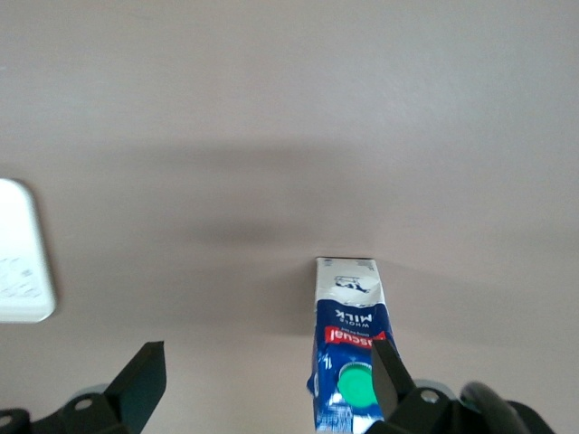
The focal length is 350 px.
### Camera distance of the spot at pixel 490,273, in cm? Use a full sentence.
The spot at pixel 490,273 is at a depth of 44.9 cm.

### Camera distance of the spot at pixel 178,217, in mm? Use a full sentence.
Along the camera's viewing axis, the spot at pixel 178,217 is 475 mm out.

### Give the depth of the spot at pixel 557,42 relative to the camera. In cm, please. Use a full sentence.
The depth of the spot at pixel 557,42 is 37.6 cm.

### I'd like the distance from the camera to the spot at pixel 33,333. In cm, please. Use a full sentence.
The spot at pixel 33,333 sits 55.2 cm from the camera.

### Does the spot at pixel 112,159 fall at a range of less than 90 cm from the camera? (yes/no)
yes

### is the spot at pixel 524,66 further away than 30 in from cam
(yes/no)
no

